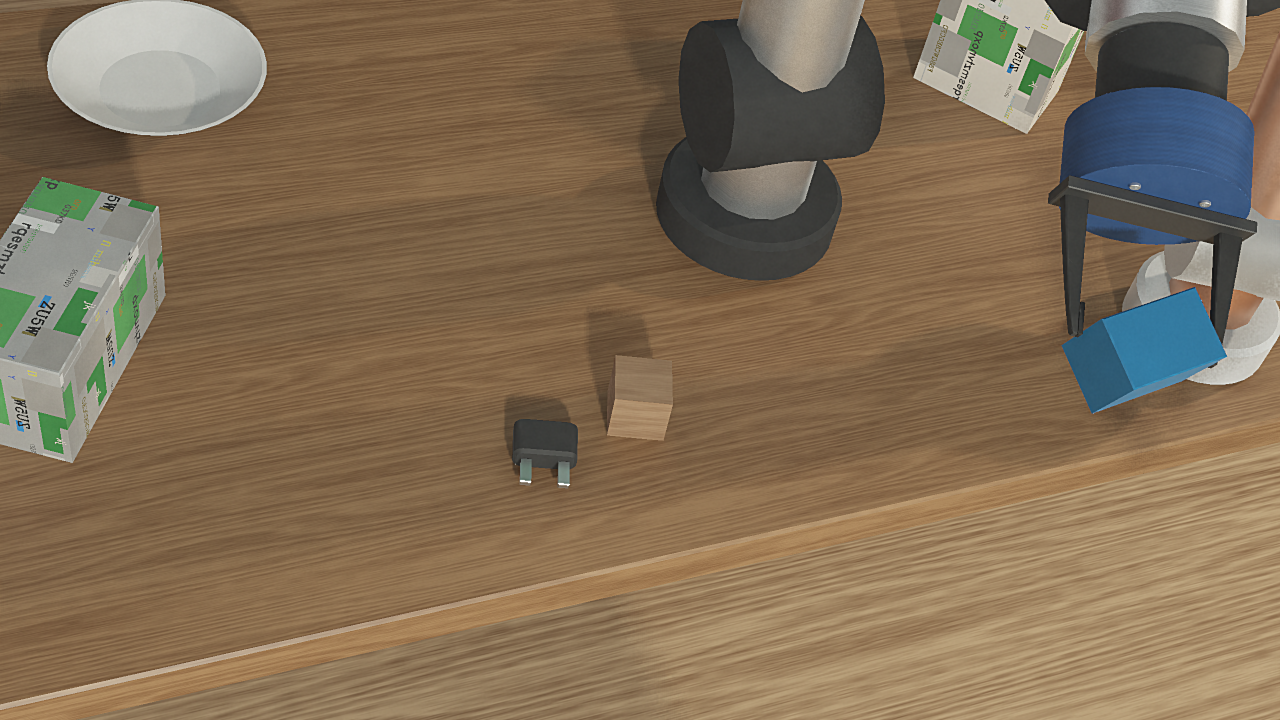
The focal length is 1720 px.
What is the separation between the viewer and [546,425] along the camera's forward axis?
1.003 meters

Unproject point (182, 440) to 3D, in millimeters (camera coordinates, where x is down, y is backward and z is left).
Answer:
(46, -976, 260)

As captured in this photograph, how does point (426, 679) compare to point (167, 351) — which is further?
point (426, 679)

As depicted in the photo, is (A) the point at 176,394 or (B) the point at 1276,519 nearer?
(A) the point at 176,394

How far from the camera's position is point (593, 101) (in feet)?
4.025

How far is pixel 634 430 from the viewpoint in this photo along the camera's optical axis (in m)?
1.023

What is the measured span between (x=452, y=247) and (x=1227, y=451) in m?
0.526

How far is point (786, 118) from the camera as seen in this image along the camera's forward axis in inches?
41.05

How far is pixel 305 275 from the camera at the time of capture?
1.074 meters

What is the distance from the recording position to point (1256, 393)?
113.6cm

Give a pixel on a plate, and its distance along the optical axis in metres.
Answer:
[157, 67], 1.173 metres

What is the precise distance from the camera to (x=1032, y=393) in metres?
1.104

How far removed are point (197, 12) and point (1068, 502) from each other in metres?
1.090

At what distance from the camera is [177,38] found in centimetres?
118.9

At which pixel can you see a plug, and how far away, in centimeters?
[545, 448], 99.2 centimeters

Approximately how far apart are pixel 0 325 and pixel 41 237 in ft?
0.223

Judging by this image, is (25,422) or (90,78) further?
(90,78)

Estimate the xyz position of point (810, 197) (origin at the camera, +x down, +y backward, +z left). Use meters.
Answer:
(-0.108, -1.142, -0.114)

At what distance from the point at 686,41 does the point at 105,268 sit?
0.384 metres
